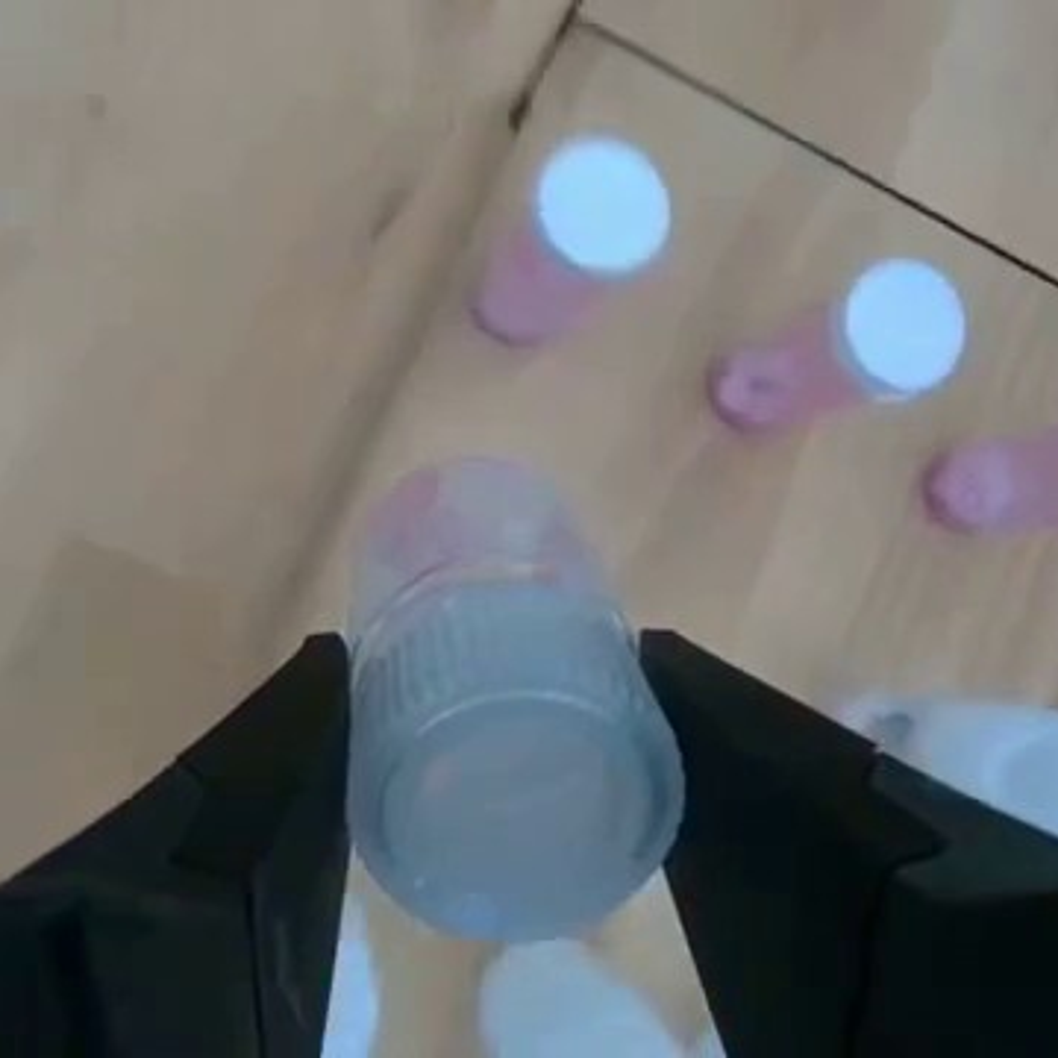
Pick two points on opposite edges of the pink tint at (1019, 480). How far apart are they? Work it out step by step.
Actual span ≈ 2.3 cm
Opposite edges: (1013, 436), (1026, 526)
Apparent span = √((1026 - 1013)² + (526 - 436)²) = 91 px
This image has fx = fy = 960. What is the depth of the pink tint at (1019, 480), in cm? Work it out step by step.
Distance = focal length × actual span / apparent span = 960 × 2.3 / 91 = 24.3 cm
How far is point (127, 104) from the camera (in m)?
0.28
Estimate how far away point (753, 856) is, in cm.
8.0
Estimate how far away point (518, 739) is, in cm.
8.4
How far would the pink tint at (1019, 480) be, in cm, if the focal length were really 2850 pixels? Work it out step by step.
Distance = focal length × actual span / apparent span = 2850 × 2.3 / 91 = 72.0 cm
